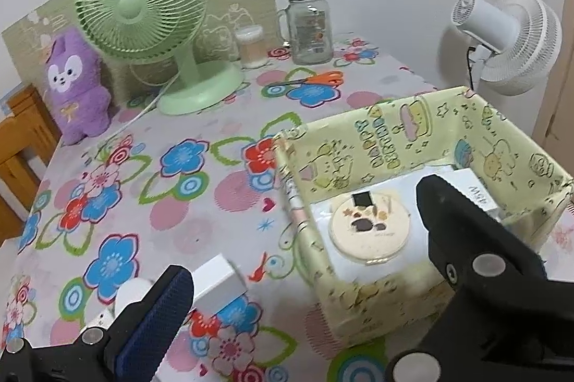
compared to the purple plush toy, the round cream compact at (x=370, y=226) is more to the right in this shot.
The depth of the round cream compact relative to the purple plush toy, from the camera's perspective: closer.
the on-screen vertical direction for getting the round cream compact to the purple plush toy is up
